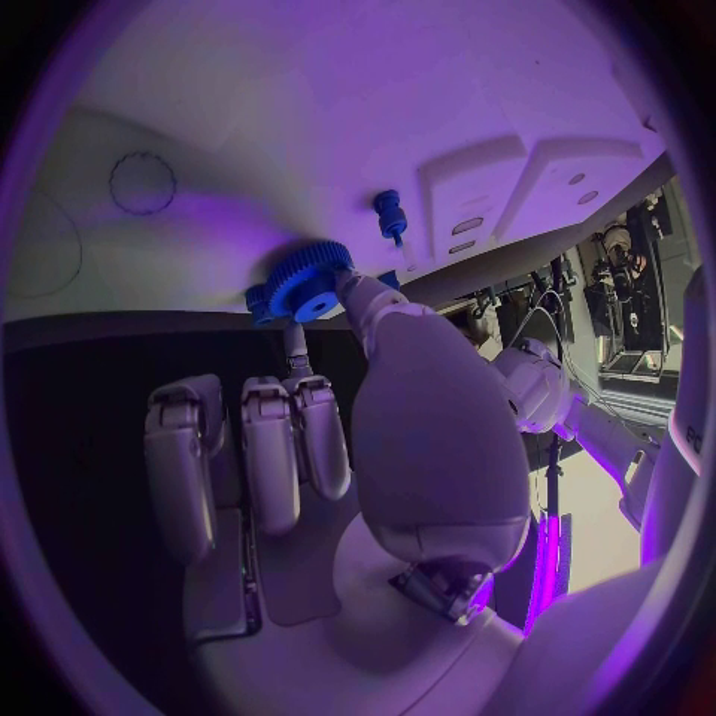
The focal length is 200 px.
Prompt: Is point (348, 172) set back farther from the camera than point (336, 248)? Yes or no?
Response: No

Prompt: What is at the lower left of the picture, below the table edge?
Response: They are the pale fingers of a robot hand.

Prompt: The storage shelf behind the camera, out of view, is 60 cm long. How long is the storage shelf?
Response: 60 cm

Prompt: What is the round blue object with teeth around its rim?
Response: It is a blue toothed gear.

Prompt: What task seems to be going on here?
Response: A robot hand seems to be picking up or moving a blue part at the edge of a table.

